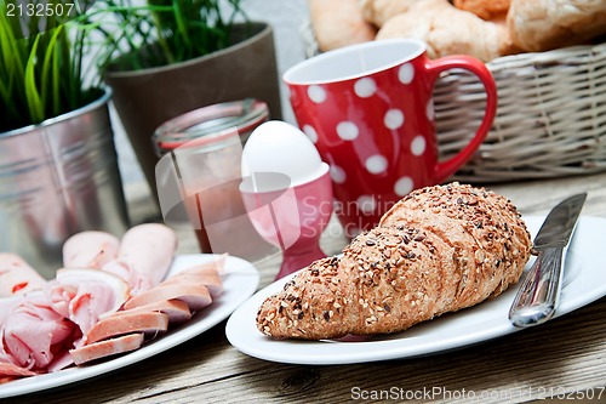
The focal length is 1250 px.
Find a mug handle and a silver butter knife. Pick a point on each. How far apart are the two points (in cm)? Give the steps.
Mug handle: pixel (487, 115), depth: about 75.2 cm
Silver butter knife: pixel (547, 266), depth: about 59.7 cm
Difference in the image plane: about 8.2 cm
Depth difference = 75.2 - 59.7 = 15.5 cm
Total distance = sqrt(difference in the image plane^2 + depth difference^2) = sqrt(8.2^2 + 15.5^2) = 17.5 cm
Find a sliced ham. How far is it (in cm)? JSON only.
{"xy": [170, 292], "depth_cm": 64.7}
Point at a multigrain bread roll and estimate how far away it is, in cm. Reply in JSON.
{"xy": [407, 268], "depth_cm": 58.9}
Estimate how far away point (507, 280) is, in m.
0.61
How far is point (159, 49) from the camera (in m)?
0.94
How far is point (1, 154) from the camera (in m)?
0.78
